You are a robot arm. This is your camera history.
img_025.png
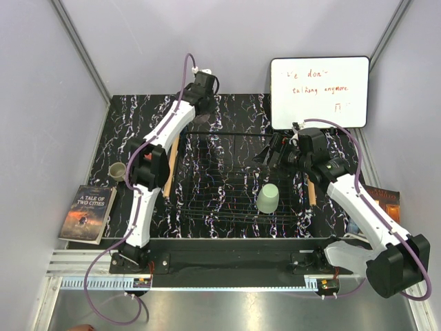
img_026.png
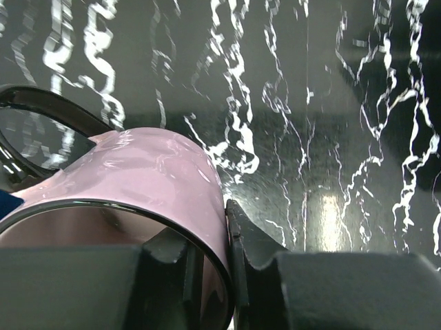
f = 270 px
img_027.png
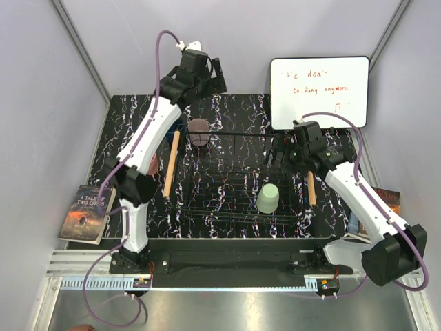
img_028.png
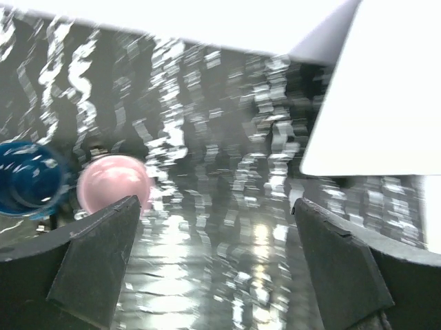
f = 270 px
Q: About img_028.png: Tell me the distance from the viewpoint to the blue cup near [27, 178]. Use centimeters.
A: The camera is 35.5 centimetres from the blue cup near [27, 178].
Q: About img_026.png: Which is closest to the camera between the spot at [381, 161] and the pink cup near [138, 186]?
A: That's the pink cup near [138, 186].
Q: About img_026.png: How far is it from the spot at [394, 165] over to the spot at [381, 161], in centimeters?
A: 1.6 centimetres or so.
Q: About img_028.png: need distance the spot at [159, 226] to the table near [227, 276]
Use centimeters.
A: They're about 13.9 centimetres apart.
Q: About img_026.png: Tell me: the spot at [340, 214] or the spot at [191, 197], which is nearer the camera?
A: That's the spot at [191, 197].
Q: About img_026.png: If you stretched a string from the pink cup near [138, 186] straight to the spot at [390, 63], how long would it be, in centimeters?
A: My estimate is 32.6 centimetres.
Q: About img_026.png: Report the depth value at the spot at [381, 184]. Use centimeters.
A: Depth: 30.2 centimetres.
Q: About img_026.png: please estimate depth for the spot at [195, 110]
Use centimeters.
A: Depth: 27.9 centimetres.
